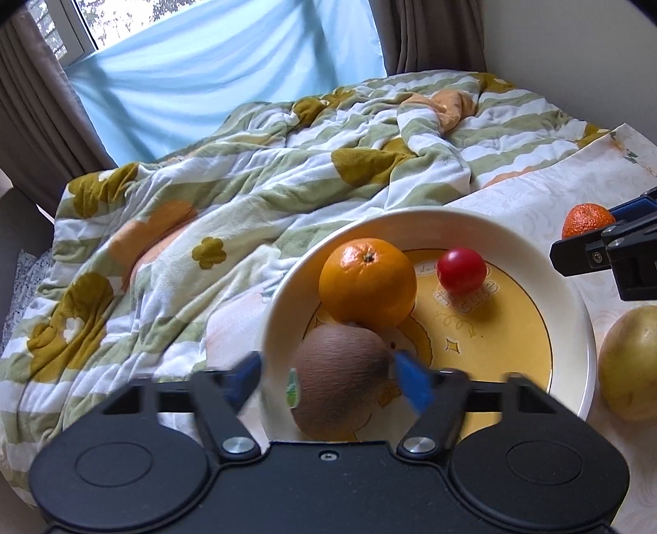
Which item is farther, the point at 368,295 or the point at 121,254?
the point at 121,254

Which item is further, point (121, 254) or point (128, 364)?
point (121, 254)

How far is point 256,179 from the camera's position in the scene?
2.164ft

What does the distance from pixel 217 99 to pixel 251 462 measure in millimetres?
1369

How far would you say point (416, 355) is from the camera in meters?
0.173

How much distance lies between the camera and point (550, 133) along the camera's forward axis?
55.9 cm

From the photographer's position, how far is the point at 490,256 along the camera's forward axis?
0.616ft

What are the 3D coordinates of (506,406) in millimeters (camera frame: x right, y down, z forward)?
(51, 34, 73)

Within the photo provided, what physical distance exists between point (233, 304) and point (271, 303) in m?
0.081

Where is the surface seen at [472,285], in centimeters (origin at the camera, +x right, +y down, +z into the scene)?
(8.9, -0.1, 17.4)

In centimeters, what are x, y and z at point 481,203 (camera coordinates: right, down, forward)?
(13.9, -7.6, 24.5)

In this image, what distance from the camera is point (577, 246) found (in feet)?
0.326

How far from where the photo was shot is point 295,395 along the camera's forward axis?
5.50 inches

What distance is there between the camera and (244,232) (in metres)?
0.547

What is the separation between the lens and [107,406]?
0.069 m

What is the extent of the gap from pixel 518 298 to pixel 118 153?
148.2 cm

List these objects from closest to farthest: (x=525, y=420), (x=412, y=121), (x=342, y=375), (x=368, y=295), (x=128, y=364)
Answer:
1. (x=525, y=420)
2. (x=342, y=375)
3. (x=368, y=295)
4. (x=128, y=364)
5. (x=412, y=121)

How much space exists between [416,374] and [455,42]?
1.474m

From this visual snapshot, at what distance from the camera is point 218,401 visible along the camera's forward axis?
8.0 cm

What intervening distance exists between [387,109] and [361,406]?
2.753 feet

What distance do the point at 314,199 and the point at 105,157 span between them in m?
1.007

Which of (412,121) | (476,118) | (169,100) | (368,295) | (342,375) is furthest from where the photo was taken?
(169,100)

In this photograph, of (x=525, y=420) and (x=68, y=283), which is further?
(x=68, y=283)
